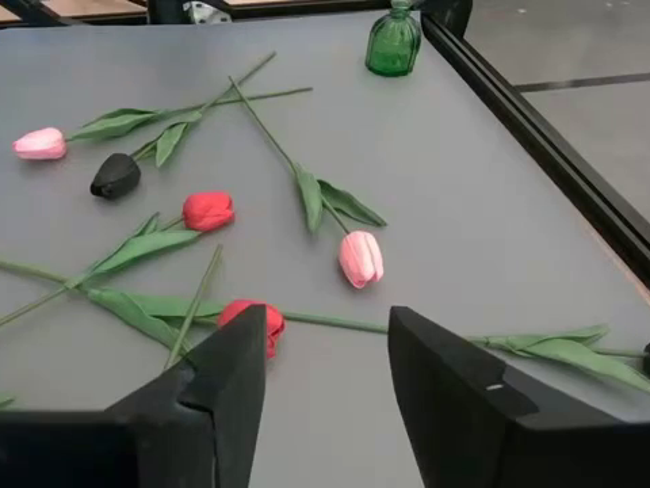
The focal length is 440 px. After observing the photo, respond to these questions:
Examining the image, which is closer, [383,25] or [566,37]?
[383,25]

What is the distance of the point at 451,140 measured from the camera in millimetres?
491

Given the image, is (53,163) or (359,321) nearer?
(359,321)

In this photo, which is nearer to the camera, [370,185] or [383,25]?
[370,185]

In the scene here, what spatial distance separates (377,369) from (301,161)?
0.229m

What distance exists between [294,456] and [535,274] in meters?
0.247

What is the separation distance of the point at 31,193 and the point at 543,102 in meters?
2.389

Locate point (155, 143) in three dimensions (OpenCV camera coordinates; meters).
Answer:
(-0.175, -0.103, 0.435)

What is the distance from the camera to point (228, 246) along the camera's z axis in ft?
1.205

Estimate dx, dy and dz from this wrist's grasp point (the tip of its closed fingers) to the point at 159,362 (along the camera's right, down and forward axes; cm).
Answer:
(-11.7, 6.3, 18.4)

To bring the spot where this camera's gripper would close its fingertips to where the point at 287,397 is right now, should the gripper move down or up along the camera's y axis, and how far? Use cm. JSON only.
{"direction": "down", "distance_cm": 8.3}

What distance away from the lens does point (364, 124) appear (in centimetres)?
50.0

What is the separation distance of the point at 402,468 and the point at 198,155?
1.106 feet

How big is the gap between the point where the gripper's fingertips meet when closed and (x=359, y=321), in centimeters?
22.7

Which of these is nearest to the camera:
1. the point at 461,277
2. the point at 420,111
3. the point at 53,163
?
the point at 461,277

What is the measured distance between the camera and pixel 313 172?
1.436 ft

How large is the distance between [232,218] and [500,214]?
0.814 feet

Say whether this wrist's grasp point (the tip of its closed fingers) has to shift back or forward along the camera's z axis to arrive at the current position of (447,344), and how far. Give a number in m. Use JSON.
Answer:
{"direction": "back", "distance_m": 0.025}

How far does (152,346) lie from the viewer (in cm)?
30.2

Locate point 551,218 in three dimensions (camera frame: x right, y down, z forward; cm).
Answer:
(21.1, -2.3, 42.4)

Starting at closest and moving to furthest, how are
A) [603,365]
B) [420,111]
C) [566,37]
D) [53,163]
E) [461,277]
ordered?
[603,365]
[461,277]
[53,163]
[420,111]
[566,37]

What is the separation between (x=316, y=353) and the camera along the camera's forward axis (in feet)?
1.022

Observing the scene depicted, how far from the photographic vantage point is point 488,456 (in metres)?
0.065

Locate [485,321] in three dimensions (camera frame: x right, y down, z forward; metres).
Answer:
(0.121, 0.059, 0.342)

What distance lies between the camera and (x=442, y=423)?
79 mm

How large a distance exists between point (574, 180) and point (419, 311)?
22.7cm

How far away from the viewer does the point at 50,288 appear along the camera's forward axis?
0.325m
